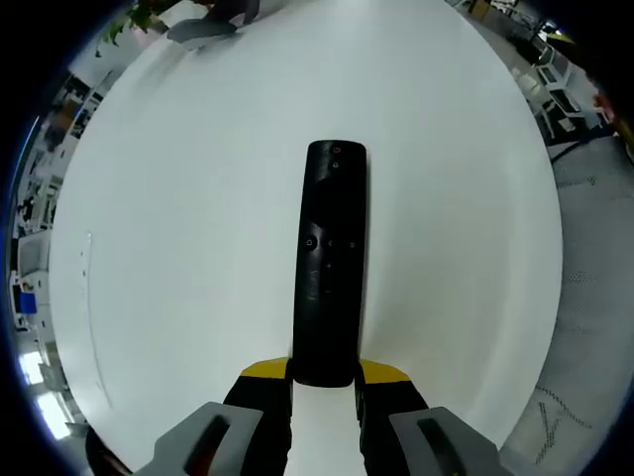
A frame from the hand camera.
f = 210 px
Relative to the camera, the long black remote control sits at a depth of 0.106 m.
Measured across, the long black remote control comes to 0.035 m.
